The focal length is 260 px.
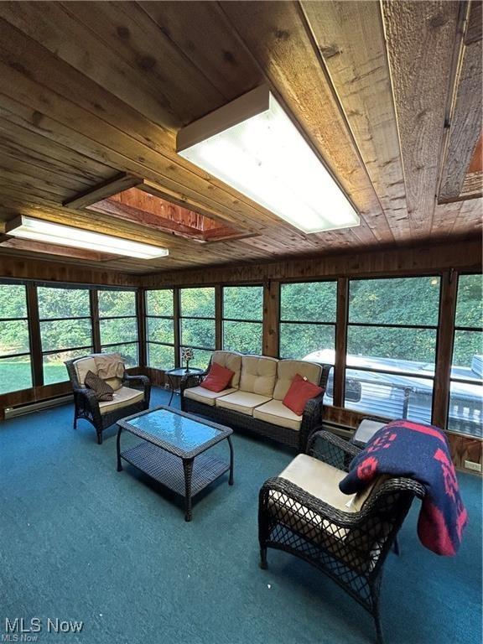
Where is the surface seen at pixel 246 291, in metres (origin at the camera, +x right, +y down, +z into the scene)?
(0.09, -0.53, 4.55)

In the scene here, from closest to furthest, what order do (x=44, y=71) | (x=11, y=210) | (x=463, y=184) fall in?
(x=44, y=71), (x=463, y=184), (x=11, y=210)

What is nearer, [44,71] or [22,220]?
[44,71]

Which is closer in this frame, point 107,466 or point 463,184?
point 463,184

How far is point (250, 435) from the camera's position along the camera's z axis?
11.7 feet

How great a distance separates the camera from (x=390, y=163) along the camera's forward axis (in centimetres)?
123

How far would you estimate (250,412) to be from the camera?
3.30m

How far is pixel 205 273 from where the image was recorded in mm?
4965

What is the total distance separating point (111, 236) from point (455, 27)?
258 cm

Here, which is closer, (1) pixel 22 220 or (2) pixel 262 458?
(1) pixel 22 220

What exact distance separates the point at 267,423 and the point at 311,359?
4.06ft

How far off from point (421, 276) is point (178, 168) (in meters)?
3.02

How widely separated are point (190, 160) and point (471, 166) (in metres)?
1.47

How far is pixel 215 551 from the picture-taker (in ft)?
6.21

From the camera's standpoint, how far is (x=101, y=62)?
729 millimetres

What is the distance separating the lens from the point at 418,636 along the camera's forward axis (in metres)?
1.44

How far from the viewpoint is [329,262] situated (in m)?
3.65

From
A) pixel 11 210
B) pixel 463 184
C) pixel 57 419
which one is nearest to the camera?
pixel 463 184

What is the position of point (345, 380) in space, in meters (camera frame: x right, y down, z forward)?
(1.42, 0.80, 3.62)

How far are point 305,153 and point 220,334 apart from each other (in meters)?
3.96

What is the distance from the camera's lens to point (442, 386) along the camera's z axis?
2.97 meters

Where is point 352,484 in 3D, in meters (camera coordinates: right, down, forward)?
(0.63, 0.91, 1.48)

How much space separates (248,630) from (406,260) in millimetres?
3519
